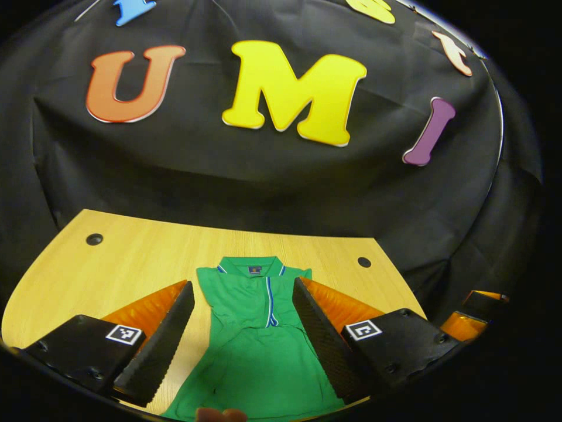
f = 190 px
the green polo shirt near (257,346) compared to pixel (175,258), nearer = the green polo shirt near (257,346)
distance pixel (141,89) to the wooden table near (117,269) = 19.1 in
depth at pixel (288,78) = 12.0 in
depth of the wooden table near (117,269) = 10.8 in
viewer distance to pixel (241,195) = 17.8 in
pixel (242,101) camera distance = 12.8 in
